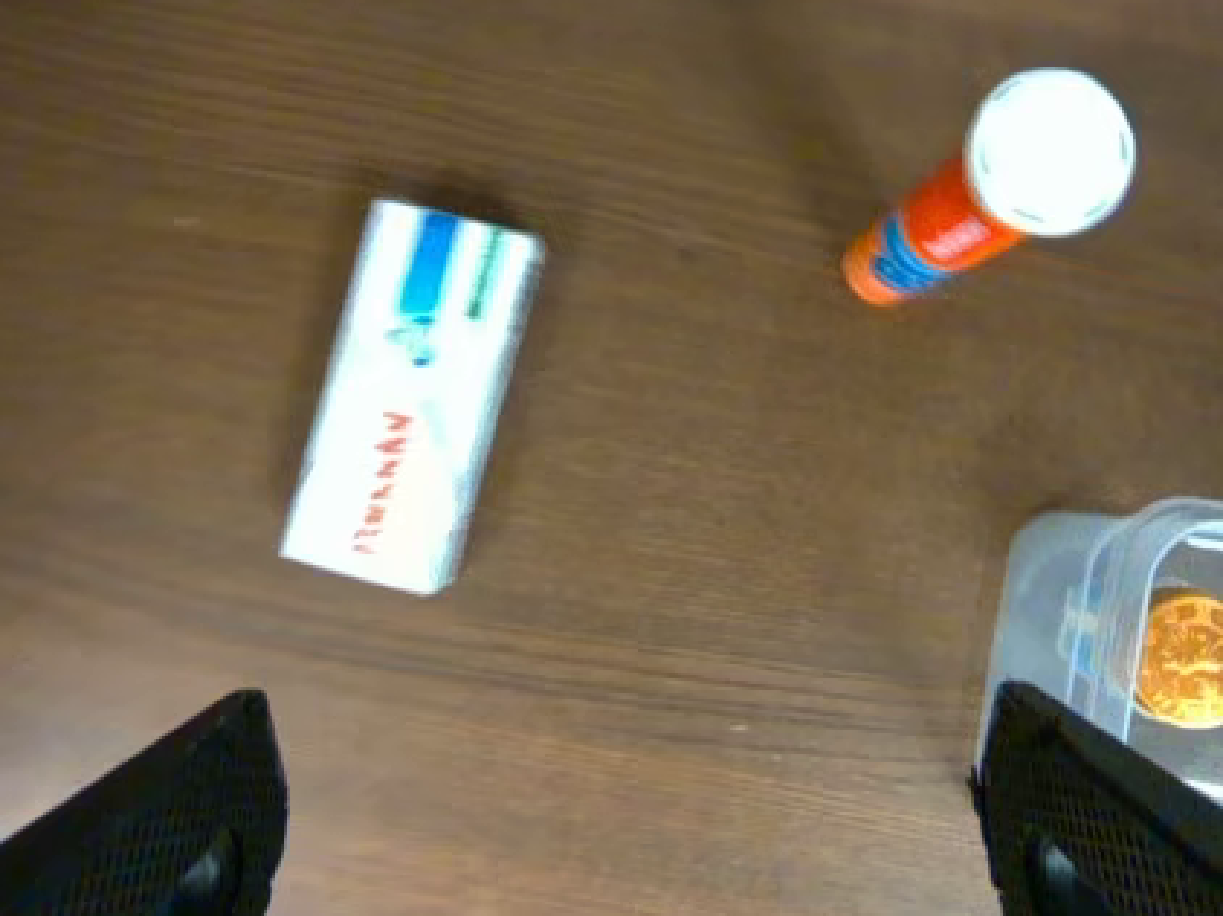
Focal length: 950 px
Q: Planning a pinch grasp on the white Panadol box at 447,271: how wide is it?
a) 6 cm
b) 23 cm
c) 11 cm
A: a) 6 cm
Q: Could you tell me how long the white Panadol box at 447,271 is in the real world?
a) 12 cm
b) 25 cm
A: a) 12 cm
